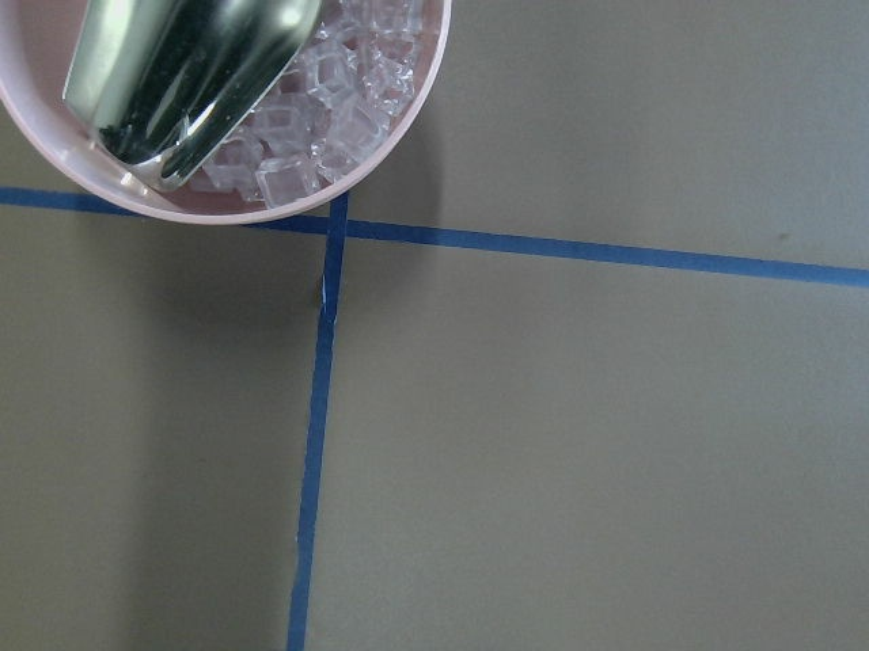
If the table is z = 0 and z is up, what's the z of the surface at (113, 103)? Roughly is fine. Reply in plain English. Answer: Its height is 70 millimetres.
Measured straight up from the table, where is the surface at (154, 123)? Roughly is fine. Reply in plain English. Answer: Its height is 65 millimetres.
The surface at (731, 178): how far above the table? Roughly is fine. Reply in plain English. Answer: It's 0 millimetres up.
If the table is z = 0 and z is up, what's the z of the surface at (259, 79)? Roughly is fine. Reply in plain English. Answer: It's 77 millimetres up.
